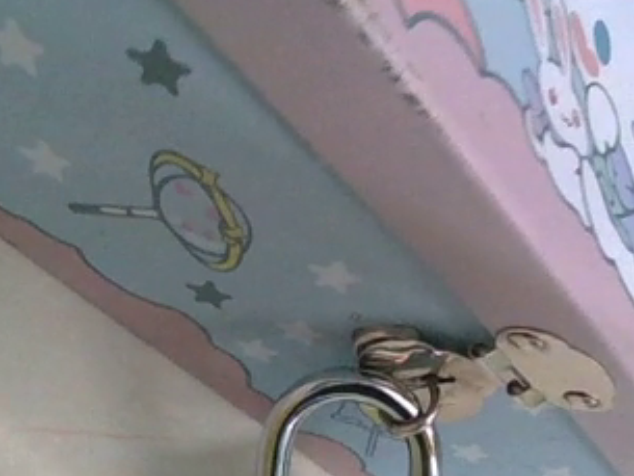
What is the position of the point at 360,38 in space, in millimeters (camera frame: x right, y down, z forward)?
(4, -19, 76)

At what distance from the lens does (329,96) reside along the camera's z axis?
0.272 ft

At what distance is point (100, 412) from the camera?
0.428 feet

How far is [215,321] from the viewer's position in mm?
126

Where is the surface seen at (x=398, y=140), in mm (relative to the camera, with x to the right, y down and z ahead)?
(9, -10, 85)

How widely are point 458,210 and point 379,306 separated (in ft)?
0.084

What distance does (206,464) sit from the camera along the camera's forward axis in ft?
0.469

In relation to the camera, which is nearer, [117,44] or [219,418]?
[117,44]

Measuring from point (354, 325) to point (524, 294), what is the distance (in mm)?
28

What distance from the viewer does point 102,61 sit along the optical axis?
0.089 meters

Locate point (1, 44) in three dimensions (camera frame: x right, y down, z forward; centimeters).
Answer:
(-3.4, -2.1, 9.1)

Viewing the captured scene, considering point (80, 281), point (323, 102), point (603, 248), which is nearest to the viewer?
point (323, 102)

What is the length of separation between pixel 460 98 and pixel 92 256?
61 mm

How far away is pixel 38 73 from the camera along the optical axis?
0.093 metres

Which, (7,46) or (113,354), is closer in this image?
(7,46)

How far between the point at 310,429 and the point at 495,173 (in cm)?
8.0

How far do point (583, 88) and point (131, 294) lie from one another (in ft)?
0.240

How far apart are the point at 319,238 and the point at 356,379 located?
0.024 m

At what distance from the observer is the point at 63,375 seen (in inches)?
5.00

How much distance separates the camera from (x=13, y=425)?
0.120 meters

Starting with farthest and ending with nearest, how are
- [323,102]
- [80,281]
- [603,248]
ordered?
[80,281] > [603,248] > [323,102]

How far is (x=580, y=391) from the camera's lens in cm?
11.0

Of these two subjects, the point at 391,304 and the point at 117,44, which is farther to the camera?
the point at 391,304
